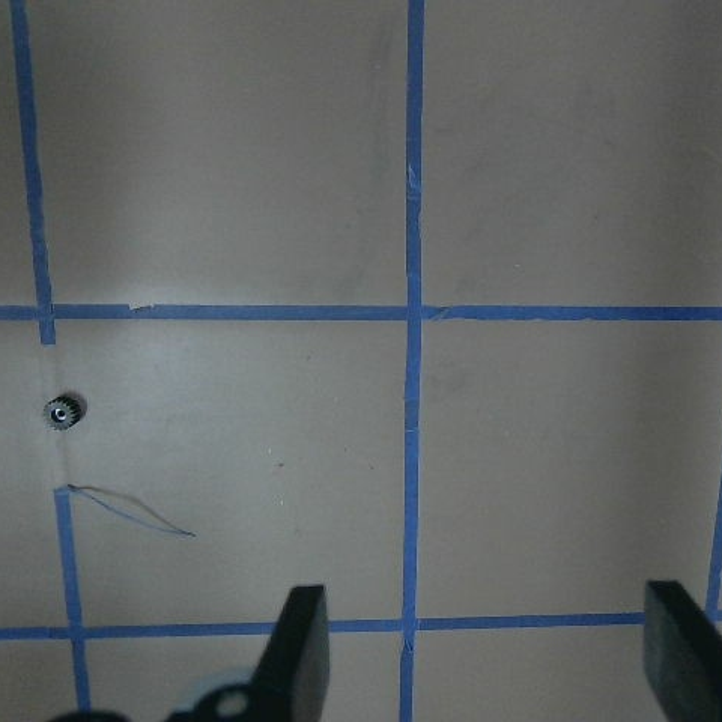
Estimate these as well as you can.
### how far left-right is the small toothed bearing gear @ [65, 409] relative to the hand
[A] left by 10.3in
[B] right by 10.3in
[A] left by 10.3in

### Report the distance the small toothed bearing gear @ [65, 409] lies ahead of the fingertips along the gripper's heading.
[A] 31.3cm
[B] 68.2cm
[A] 31.3cm

